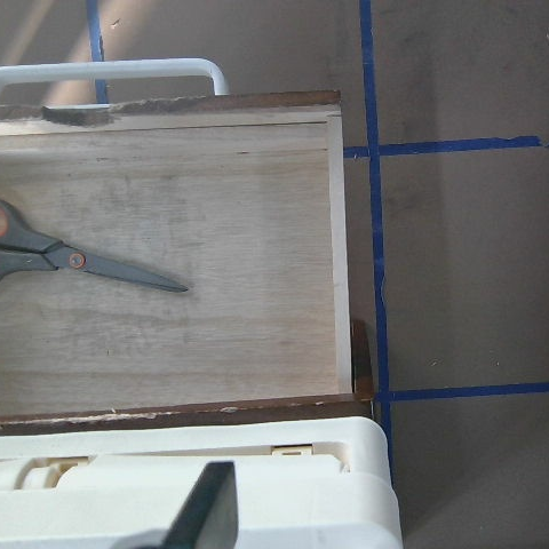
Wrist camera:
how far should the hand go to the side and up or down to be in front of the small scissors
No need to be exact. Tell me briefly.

Just 252 mm to the left and 55 mm up.

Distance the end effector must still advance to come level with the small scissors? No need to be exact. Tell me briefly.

About 217 mm along the axis.

